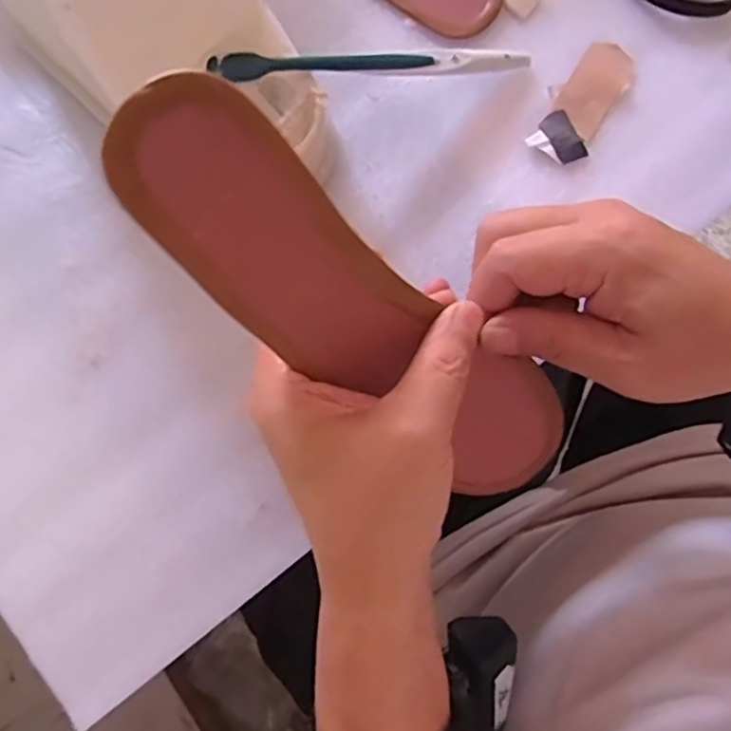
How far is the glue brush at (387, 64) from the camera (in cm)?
35.1
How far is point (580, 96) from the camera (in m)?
0.378
